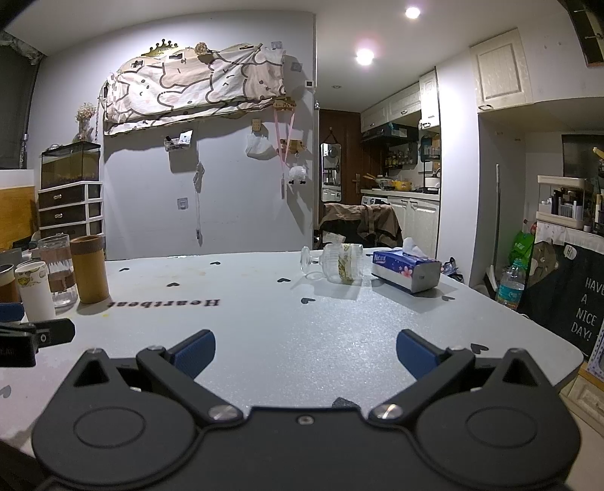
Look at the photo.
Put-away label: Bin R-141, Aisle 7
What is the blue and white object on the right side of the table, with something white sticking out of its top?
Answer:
A tissue box
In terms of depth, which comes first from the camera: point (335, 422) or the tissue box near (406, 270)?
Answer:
point (335, 422)
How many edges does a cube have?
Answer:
A cube has twelve edges.
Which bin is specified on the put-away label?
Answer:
The label specifies bin R-141.
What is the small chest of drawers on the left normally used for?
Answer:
Storing small items
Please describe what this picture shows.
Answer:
The picture shows a white table with cups and a box on it in a home interior, with a kitchen in the background and a black gripper in the foreground.
